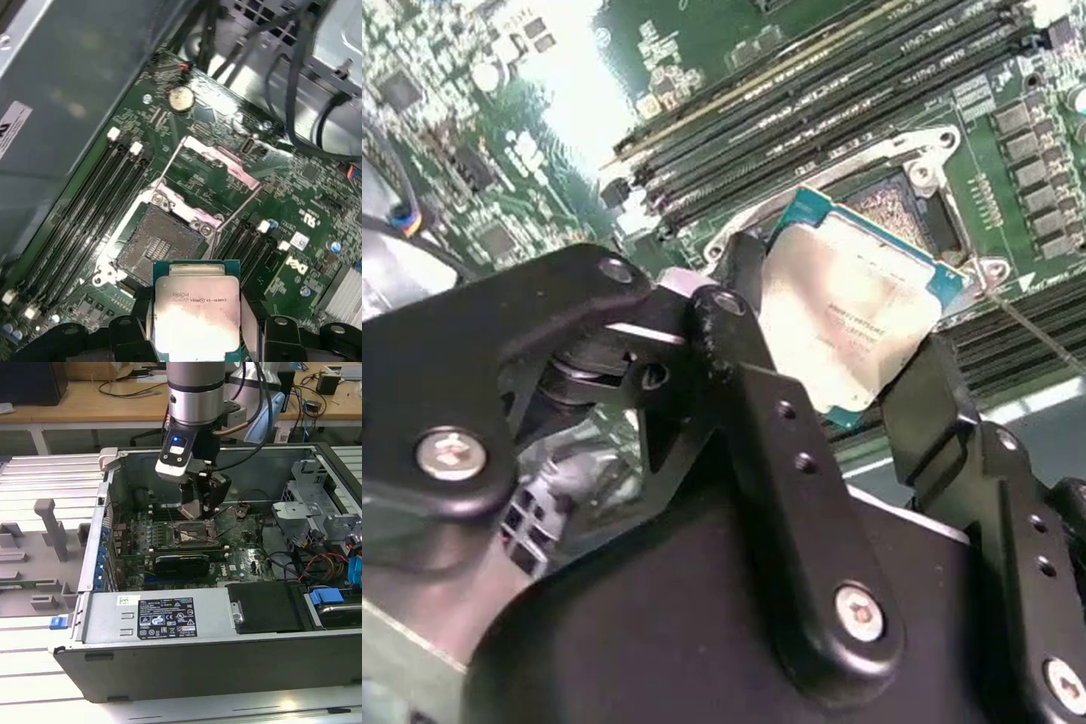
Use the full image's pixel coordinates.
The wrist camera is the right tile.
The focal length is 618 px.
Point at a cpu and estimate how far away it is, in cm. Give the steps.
Position in the image: (847, 319)
Edge pixels: (763, 269), (912, 353)
Size in pixels = √((912 - 763)² + (353 - 269)²) = 171 px
True size ≈ 4.2 cm
Distance = focal length · true size / size in pixels = 618 · 4.2 / 171 = 15.2 cm
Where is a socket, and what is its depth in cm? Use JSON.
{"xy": [897, 213], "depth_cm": 22.6}
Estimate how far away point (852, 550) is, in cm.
7.0
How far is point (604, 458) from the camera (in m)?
0.320
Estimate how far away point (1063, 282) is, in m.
0.242
